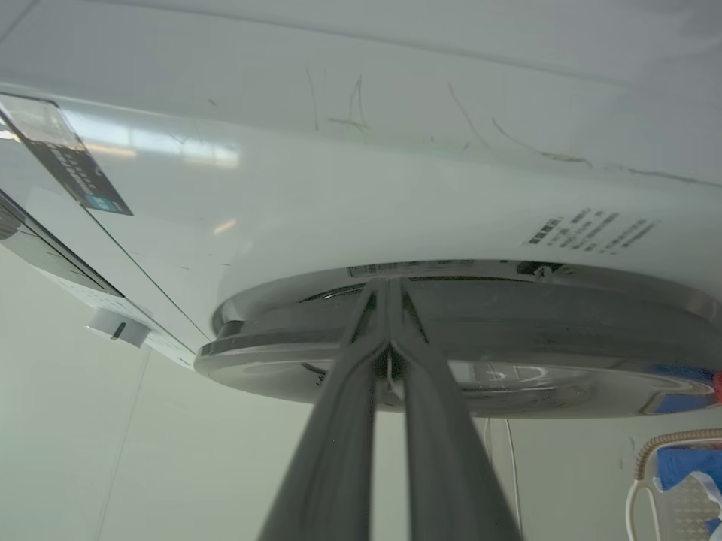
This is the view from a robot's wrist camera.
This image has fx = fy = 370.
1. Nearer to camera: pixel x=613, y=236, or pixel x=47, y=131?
pixel x=47, y=131
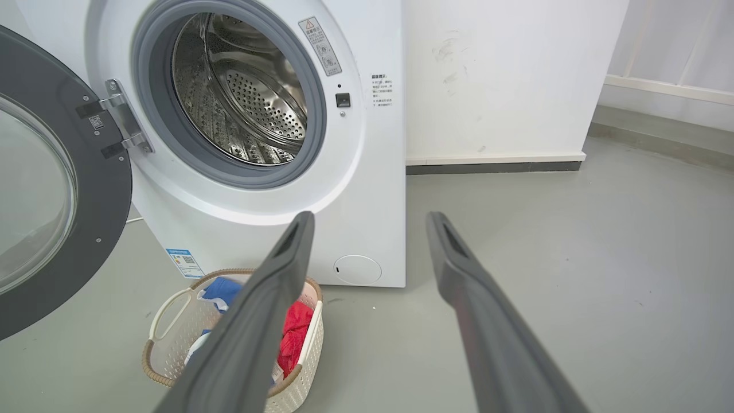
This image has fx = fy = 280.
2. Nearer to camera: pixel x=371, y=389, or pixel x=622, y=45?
pixel x=371, y=389
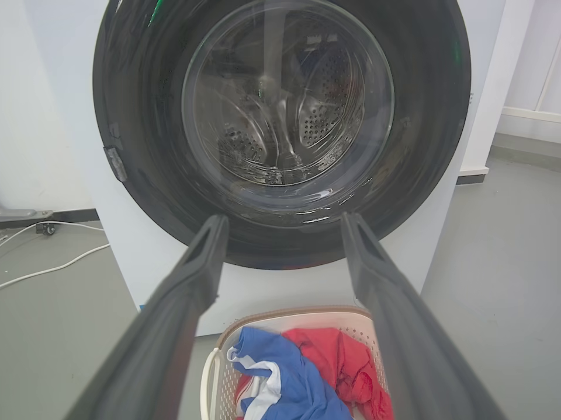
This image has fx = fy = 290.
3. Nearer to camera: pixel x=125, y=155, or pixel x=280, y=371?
pixel x=125, y=155
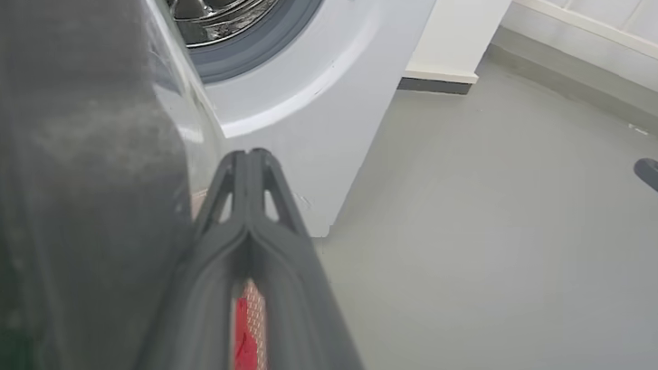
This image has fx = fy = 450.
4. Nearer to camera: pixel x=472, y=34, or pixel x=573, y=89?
pixel x=472, y=34
